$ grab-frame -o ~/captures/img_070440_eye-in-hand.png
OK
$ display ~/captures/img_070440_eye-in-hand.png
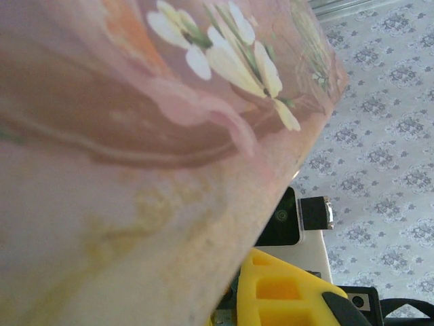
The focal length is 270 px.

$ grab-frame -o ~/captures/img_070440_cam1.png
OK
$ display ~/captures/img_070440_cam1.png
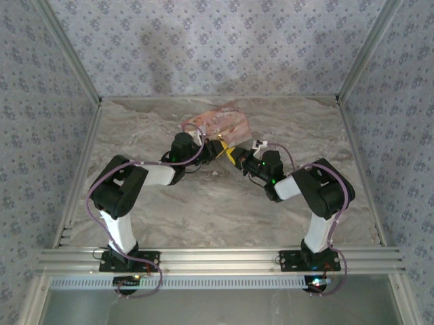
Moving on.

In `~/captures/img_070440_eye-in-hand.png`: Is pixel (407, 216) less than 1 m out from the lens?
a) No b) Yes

b)

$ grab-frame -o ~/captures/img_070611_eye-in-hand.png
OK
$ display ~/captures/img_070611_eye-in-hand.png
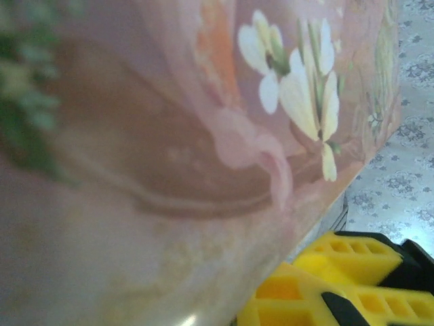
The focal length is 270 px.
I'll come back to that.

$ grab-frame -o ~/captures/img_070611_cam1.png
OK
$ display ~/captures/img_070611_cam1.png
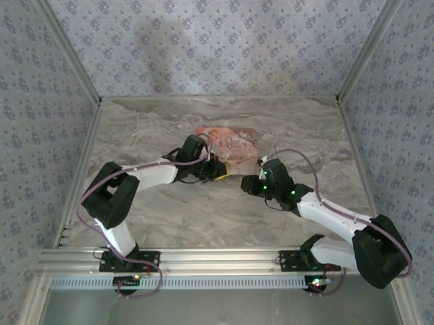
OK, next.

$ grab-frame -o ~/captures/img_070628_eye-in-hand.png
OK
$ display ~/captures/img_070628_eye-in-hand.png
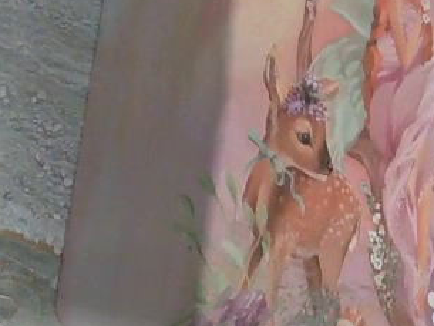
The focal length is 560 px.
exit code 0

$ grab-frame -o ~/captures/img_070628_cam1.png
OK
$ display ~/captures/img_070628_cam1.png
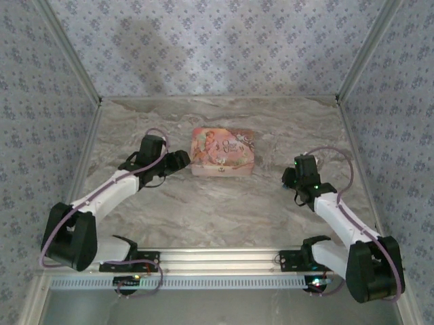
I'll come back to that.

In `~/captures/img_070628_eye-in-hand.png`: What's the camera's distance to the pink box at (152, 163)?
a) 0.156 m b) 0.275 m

a)

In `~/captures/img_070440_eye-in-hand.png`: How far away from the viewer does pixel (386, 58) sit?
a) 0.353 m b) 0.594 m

b)

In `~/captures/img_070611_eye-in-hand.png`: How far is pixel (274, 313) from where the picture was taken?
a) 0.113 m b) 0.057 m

b)

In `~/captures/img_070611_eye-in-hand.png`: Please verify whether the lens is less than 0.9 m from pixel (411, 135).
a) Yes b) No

a)

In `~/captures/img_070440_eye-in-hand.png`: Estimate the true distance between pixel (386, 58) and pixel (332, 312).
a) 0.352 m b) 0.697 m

b)

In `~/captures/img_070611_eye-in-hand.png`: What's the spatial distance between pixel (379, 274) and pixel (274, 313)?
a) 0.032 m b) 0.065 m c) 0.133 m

c)

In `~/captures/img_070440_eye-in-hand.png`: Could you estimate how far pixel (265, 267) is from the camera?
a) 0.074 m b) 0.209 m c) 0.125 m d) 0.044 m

a)

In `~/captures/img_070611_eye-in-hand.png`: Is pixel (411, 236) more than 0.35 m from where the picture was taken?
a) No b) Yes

b)

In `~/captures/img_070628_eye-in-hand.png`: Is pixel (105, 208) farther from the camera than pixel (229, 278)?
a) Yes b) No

a)

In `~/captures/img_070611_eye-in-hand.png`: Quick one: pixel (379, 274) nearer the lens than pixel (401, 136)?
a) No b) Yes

b)

